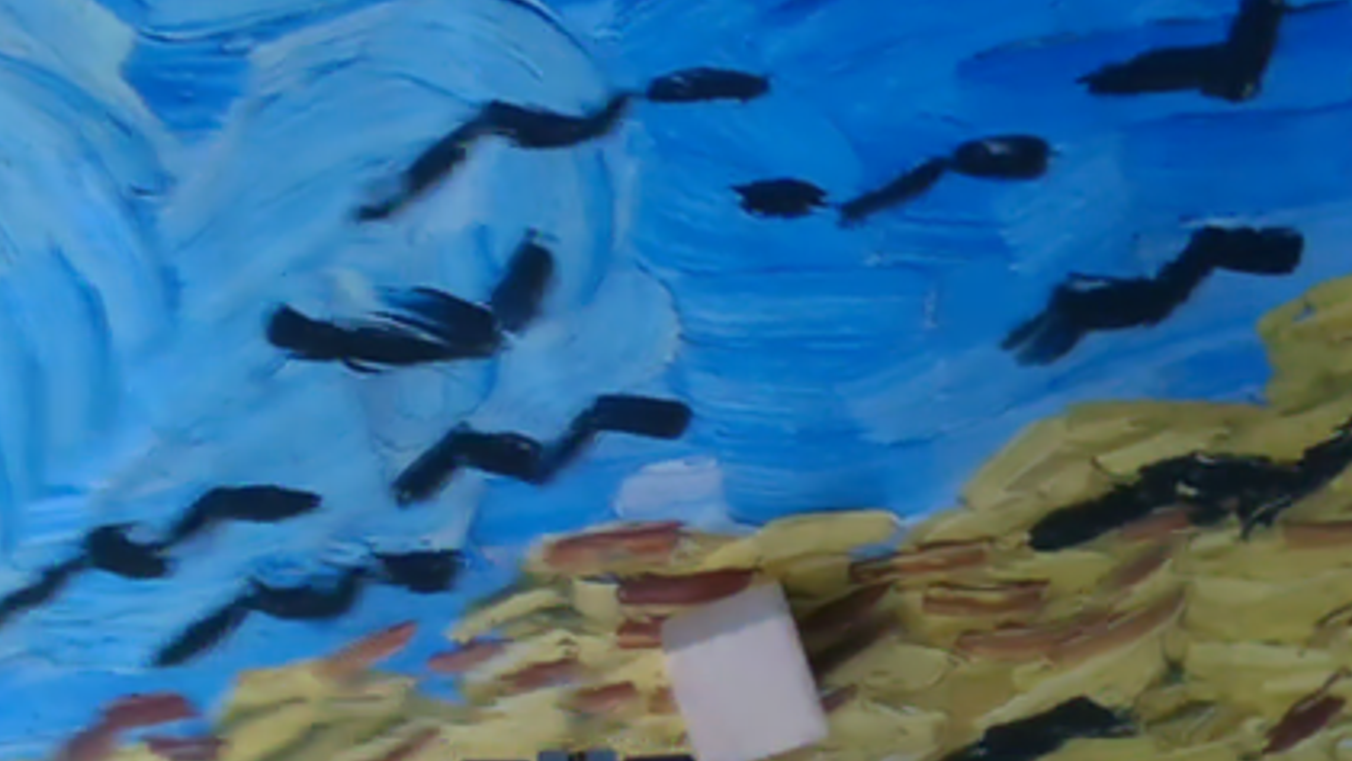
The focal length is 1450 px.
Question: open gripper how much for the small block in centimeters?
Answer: 3.0 cm.

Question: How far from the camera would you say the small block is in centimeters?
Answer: 32.0 cm.

